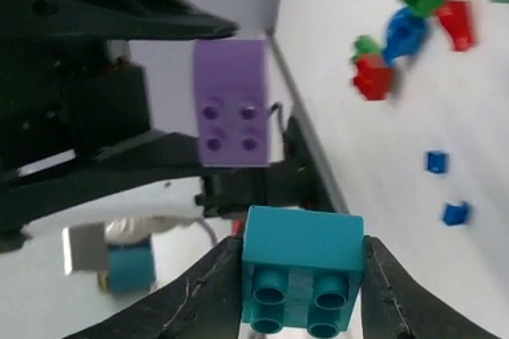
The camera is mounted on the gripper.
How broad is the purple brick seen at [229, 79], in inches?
1.2 in
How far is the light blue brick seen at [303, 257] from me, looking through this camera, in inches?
5.3 in
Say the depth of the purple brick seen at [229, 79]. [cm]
22.1 cm
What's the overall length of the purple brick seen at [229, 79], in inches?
2.2 in
